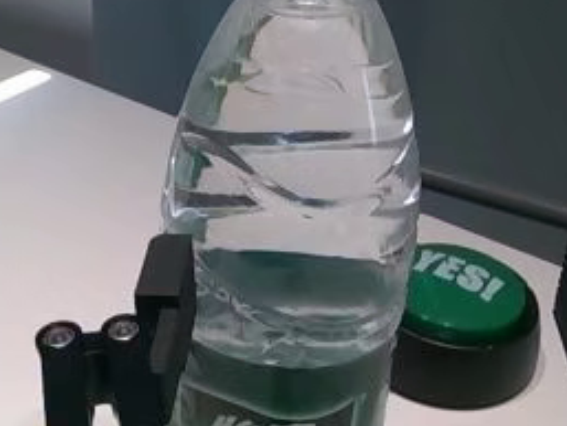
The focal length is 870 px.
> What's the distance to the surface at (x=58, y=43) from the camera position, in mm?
686 millimetres.
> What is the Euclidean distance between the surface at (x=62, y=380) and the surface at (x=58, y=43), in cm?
58.7 centimetres.
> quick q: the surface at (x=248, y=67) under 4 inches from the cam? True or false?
False.
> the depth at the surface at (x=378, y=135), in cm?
17.8 centimetres.
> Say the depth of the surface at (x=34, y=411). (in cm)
34.6 centimetres.
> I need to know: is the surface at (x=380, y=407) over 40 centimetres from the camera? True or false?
False.
